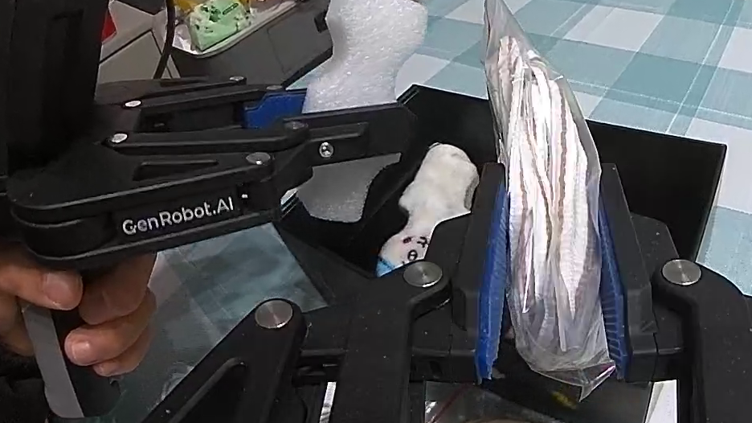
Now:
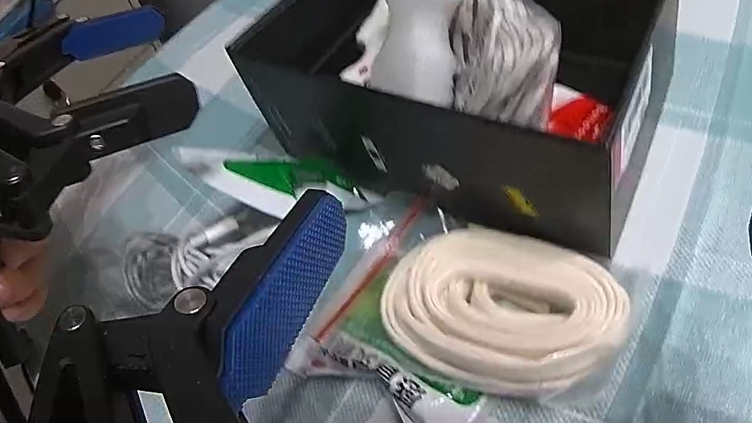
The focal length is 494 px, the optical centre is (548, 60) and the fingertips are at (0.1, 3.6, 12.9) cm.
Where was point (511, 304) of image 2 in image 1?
out of view
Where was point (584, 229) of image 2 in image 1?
[617, 418]
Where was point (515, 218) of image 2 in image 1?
[553, 406]
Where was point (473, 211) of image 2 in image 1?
[512, 401]
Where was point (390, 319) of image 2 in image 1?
out of view
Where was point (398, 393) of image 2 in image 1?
out of view
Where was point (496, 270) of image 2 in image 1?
out of view
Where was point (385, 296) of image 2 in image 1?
out of view
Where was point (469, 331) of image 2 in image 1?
out of view
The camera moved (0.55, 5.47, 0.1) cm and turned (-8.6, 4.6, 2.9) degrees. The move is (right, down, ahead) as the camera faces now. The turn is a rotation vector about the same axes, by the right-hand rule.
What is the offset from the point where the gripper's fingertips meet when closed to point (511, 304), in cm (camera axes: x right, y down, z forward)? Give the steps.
In image 1: out of view, so can't triangulate
Depth by eye ≈ 15.0 cm
Right of the camera ≈ -1.2 cm
Down from the camera ≈ 8.1 cm
Offset = (right, down, depth) − fingertips = (-1.2, 8.1, 15.0) − (0.1, 3.6, 12.9) = (-1.3, 4.5, 2.1) cm
Would closing now pinch that exact spot? no
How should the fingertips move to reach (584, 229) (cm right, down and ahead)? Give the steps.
In image 1: (617, 418)
Lens distortion: too large to triangulate
Depth by eye ≈ 16.0 cm
Right of the camera ≈ 1.2 cm
Down from the camera ≈ 5.7 cm
Offset = (right, down, depth) − fingertips = (1.2, 5.7, 16.0) − (0.1, 3.6, 12.9) = (1.1, 2.1, 3.1) cm
Would closing now pinch that exact spot? no
